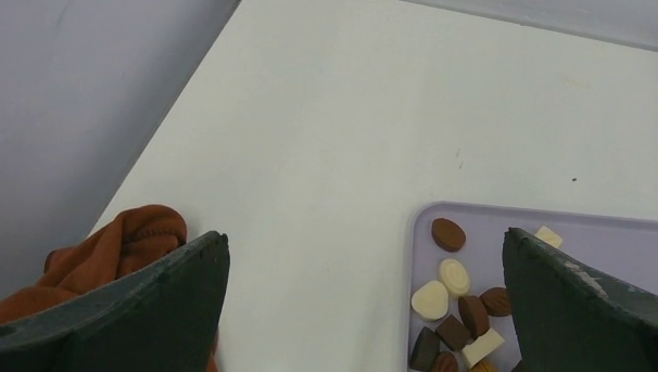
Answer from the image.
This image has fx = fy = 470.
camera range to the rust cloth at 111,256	38.2 cm
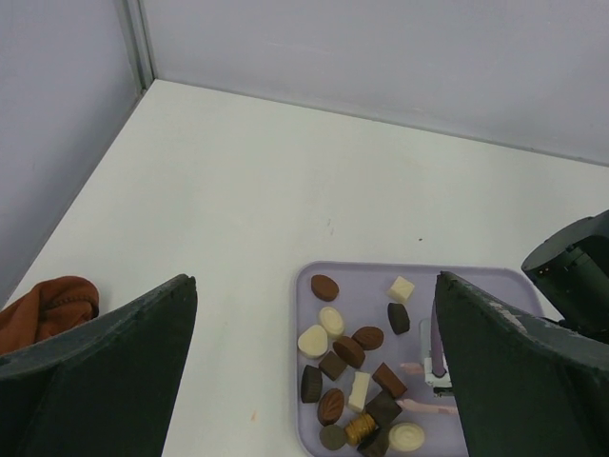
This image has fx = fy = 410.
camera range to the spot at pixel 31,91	47.6 cm
